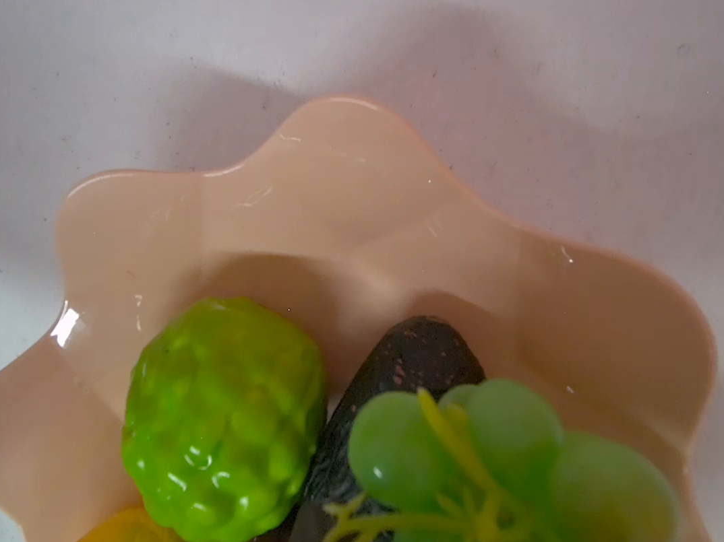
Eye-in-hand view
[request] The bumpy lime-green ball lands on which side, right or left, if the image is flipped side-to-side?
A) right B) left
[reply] A)
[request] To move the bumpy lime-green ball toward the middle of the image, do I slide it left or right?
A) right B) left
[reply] A)
